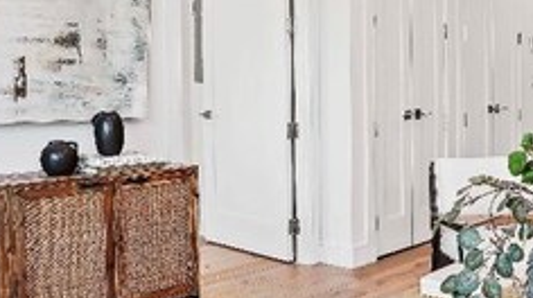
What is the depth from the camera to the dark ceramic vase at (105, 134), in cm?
325.8
